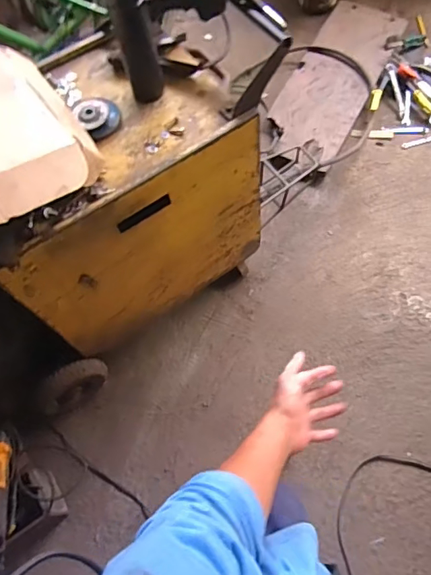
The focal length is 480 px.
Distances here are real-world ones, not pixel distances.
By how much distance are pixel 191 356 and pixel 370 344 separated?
1.744 ft

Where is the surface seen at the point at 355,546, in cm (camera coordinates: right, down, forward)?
(35.5, 65.4, 122.9)

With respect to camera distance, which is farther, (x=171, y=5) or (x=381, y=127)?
(x=381, y=127)

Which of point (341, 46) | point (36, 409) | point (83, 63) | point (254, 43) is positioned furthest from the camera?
point (341, 46)

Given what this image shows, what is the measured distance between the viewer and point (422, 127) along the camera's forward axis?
173.0 cm

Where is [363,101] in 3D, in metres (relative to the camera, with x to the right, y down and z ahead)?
(0.551, -0.690, 1.743)

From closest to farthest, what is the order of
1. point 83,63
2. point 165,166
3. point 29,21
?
1. point 165,166
2. point 83,63
3. point 29,21

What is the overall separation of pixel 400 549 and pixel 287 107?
4.758 feet

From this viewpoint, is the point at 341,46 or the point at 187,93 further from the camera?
the point at 341,46

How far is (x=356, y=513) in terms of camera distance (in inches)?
48.99

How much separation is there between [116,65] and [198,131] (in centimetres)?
25.8

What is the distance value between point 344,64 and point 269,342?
1151 mm

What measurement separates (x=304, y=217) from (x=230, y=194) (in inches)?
22.42

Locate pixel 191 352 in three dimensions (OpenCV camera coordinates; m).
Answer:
(-0.069, 0.190, 1.450)

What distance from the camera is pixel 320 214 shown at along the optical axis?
1.61 m

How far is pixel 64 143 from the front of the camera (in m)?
0.82

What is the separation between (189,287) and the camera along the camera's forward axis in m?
1.37

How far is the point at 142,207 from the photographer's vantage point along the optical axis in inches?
36.59

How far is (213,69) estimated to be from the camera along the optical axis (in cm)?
102.3

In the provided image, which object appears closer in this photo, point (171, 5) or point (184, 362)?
point (171, 5)

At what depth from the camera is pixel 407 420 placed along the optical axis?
4.315 feet

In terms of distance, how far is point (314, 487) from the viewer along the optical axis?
127.2cm

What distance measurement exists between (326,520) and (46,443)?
79.1 cm
